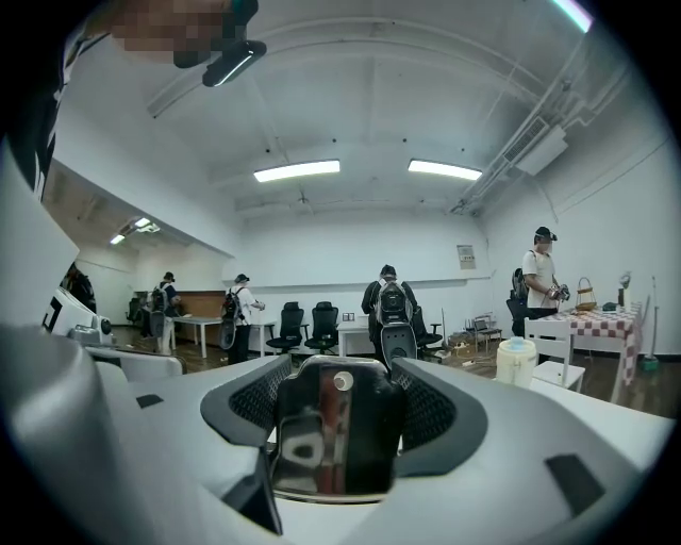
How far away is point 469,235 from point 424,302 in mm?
1883

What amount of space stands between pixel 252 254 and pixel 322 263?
1496 mm

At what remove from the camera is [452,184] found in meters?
2.490

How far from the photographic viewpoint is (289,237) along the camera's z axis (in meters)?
3.072

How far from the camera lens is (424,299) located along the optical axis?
283.8cm

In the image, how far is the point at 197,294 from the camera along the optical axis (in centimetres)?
298.5

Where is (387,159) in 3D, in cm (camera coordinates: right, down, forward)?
(72.1, -185.7, 214.8)

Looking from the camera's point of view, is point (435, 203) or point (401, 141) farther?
point (435, 203)

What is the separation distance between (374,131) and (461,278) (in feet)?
9.887

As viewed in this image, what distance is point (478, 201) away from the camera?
2.630 metres

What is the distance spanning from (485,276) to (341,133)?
3792 millimetres

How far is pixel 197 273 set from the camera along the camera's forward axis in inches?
121.18

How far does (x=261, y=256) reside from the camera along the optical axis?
3.028m

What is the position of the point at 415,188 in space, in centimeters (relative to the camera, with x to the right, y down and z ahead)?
(141.6, -169.5, 271.2)

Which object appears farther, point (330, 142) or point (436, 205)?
point (436, 205)

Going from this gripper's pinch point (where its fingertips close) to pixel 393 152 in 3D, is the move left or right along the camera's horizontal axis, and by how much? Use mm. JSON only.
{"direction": "right", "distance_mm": 787}

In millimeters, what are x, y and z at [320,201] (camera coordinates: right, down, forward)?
(-403, -1414, 2842)

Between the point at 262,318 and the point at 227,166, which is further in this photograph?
the point at 262,318

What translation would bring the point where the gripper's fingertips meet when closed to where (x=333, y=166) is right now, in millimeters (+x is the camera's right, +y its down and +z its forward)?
(-100, -1426, 1660)

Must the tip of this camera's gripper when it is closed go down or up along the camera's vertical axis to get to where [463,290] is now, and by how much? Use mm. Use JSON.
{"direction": "down", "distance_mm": 220}

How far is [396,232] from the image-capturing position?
3.009 metres

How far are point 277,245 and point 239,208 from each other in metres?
1.154

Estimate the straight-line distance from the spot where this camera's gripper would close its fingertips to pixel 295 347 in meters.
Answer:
3.031

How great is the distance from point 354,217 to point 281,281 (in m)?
1.909

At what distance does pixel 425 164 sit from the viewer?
165.7 centimetres
